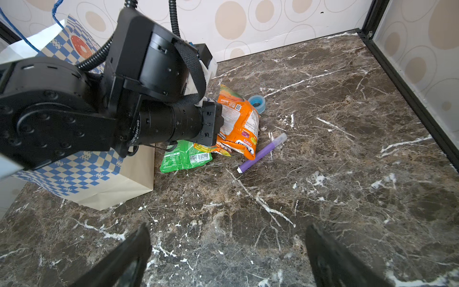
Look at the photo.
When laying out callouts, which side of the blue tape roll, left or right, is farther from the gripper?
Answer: Right
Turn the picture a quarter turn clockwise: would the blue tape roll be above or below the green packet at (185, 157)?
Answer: Below
